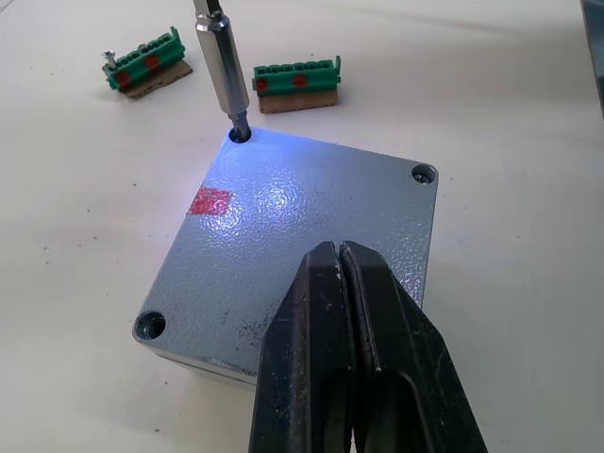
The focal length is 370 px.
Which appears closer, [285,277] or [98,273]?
[285,277]

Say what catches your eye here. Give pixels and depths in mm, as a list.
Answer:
- grey lid (311,202): 115 mm

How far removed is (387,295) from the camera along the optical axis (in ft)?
0.231

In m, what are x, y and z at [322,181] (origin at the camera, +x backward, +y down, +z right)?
(-0.120, -0.014, 0.006)

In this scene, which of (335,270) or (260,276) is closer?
(335,270)

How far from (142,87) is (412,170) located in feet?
0.575

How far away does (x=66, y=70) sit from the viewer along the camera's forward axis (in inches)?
9.09

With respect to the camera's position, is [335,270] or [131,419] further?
[131,419]

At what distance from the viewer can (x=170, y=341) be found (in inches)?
3.70

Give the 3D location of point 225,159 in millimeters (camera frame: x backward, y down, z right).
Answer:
(-124, -22, -26)

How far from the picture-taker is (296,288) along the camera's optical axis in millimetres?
80

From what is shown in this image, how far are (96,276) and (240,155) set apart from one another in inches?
3.63

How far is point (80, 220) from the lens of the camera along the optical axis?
6.98 inches

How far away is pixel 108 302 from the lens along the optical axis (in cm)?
15.7

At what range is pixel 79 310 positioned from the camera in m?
0.156

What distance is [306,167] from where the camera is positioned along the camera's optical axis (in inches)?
4.89

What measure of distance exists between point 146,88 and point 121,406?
0.171m

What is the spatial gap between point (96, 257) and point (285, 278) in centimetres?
11.0
